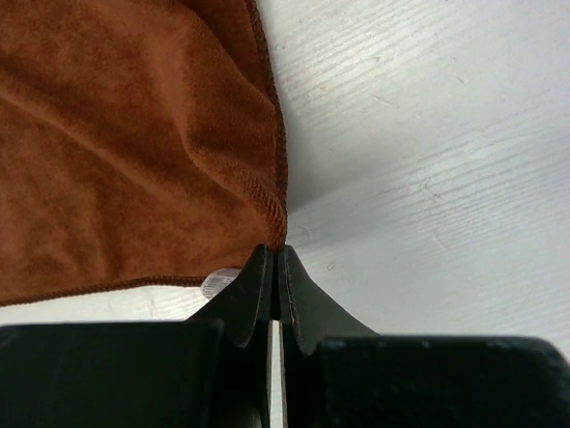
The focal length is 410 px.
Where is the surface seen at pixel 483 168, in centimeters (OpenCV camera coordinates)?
(9.1, -2.1, 18.8)

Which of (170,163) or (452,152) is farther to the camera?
(170,163)

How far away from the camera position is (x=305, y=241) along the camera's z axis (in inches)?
8.43

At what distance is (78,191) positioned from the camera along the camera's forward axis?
235mm

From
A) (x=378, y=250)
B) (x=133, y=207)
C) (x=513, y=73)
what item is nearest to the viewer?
(x=513, y=73)

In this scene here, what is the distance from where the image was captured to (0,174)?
0.24 metres

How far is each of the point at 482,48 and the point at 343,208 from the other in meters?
0.10

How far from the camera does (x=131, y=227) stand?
0.23 meters

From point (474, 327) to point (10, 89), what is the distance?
0.28 metres

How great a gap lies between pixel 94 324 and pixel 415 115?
0.18m

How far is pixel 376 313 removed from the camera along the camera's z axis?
215 millimetres

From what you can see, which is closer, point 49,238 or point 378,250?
point 378,250

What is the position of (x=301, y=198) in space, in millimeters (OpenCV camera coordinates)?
(8, -8, 209)

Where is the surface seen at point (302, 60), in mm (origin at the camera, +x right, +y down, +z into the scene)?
(8, -73, 193)

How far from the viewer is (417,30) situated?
0.18 m

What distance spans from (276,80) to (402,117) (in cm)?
6.3

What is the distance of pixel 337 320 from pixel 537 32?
16.3 centimetres

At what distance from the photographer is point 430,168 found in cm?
19.3

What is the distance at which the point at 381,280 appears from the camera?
0.21 m

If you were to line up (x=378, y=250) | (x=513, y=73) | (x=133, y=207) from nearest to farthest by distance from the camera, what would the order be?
(x=513, y=73)
(x=378, y=250)
(x=133, y=207)

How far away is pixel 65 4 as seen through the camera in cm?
20.7

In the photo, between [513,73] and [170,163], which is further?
[170,163]

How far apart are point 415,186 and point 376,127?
0.03 metres
